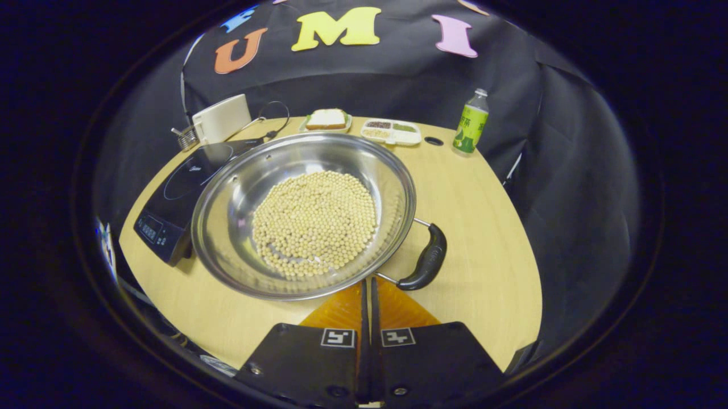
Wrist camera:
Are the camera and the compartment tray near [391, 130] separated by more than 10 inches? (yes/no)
Yes
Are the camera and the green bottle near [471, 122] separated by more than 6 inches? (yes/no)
Yes
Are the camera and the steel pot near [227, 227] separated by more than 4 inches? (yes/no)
Yes
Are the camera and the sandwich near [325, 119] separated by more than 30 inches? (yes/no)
No
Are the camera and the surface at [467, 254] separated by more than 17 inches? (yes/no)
No
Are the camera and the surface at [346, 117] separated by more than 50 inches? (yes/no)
No
